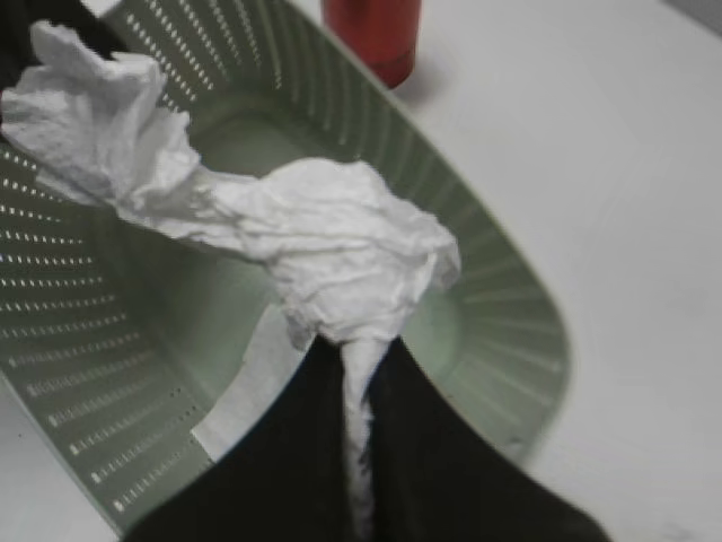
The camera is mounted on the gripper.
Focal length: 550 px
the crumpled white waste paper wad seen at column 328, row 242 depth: 11 centimetres
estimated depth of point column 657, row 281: 29 centimetres
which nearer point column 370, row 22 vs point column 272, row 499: point column 272, row 499
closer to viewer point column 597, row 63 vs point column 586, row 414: point column 586, row 414
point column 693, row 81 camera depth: 35 centimetres
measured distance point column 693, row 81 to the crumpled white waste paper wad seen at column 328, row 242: 33 centimetres
